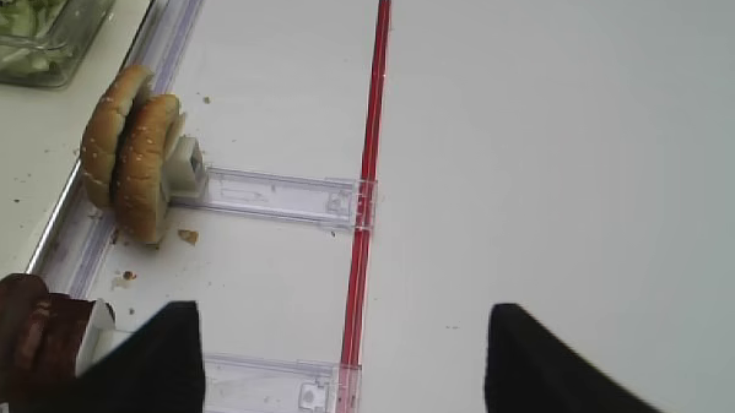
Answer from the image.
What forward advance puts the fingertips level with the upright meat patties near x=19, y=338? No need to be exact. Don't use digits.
thirteen centimetres
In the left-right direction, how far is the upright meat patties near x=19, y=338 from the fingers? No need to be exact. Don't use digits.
left fifteen centimetres
